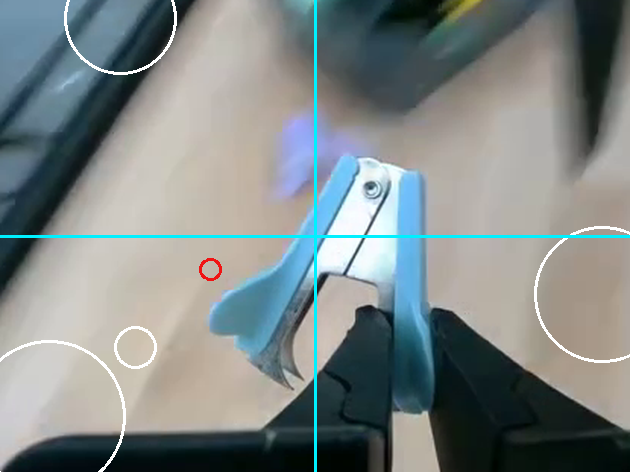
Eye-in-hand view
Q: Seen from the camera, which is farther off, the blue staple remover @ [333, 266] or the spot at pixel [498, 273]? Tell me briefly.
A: The spot at pixel [498, 273] is farther.
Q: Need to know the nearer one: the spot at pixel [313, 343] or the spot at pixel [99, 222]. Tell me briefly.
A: The spot at pixel [313, 343] is in front.
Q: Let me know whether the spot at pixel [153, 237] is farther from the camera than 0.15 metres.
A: yep
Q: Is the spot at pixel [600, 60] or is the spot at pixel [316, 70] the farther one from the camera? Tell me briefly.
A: The spot at pixel [316, 70] is more distant.
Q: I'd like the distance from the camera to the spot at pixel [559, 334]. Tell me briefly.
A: Roughly 0.25 metres from the viewpoint.
